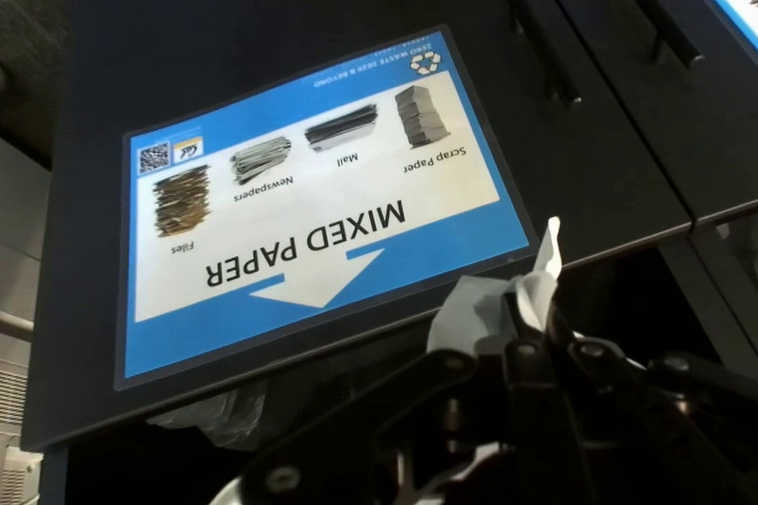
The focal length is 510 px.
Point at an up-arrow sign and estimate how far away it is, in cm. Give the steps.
Location: (318, 203)
Edge pixels: (127, 254), (486, 137)
Size in pixels = √((486 − 127)² + (254 − 137)²) = 378 px
Actual size ≈ 28.3 cm
Depth = focal length × actual size / size in pixels = 510 × 28.3 / 378 = 38.2 cm
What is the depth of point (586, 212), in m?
0.332
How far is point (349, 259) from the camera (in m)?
0.349
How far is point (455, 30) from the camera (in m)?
0.425
